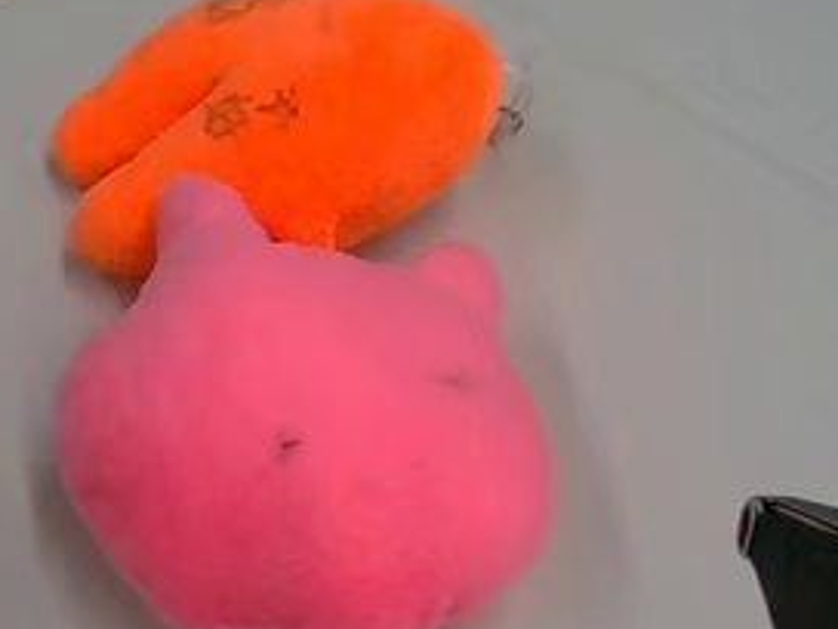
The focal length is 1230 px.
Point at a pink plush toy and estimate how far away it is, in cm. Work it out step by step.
Position in the image: (306, 454)
Edge pixels: (70, 373), (551, 495)
Size in the image = √((551 − 70)² + (495 − 373)²) = 496 px
Physical size ≈ 8.4 cm
Depth = focal length × physical size ÷ size in the image = 1230 × 8.4 ÷ 496 = 20.8 cm
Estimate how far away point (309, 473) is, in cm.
19.0
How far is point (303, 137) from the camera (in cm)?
25.2
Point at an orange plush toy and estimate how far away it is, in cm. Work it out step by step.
Position in the image: (334, 100)
Edge pixels: (56, 154), (501, 88)
Size in the image = √((501 − 56)² + (154 − 88)²) = 450 px
Physical size ≈ 10.1 cm
Depth = focal length × physical size ÷ size in the image = 1230 × 10.1 ÷ 450 = 27.6 cm
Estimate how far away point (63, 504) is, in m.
0.241
